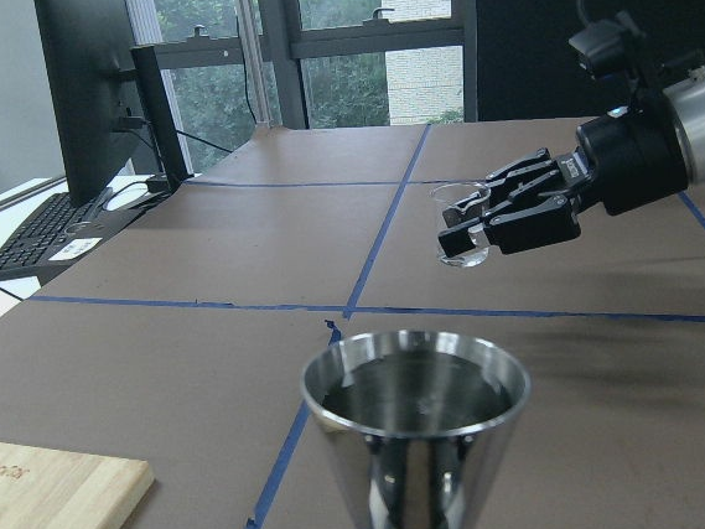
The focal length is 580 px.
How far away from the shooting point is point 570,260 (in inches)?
25.45

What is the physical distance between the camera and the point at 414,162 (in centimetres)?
104.4

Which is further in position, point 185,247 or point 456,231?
point 185,247

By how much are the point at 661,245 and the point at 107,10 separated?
0.977 m

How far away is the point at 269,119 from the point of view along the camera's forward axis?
132.9cm

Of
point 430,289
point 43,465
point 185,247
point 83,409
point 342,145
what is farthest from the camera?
point 342,145

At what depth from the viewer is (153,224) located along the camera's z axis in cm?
88.3

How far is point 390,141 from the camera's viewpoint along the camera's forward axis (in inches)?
47.07

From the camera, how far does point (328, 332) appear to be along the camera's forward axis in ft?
1.849

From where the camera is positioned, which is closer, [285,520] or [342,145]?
[285,520]

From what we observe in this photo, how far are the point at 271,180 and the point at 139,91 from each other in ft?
0.951

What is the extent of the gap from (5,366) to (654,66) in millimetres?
613

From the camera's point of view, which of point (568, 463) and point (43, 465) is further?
point (43, 465)

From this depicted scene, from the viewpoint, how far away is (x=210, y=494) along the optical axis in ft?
1.299

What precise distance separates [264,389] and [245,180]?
61.8cm

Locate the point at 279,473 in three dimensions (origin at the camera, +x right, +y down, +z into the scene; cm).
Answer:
(-5.1, 14.8, 40.6)

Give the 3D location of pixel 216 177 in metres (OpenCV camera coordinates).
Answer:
(-0.253, -0.161, 1.080)

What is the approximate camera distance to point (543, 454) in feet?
1.301

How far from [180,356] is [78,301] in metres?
0.202

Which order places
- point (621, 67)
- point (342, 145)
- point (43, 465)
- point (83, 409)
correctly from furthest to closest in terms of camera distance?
point (342, 145) > point (83, 409) > point (43, 465) > point (621, 67)

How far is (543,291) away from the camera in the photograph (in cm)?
59.1

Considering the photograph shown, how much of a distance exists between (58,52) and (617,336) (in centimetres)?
79.7

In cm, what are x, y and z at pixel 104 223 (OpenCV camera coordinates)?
(-43.0, -7.1, 101.3)
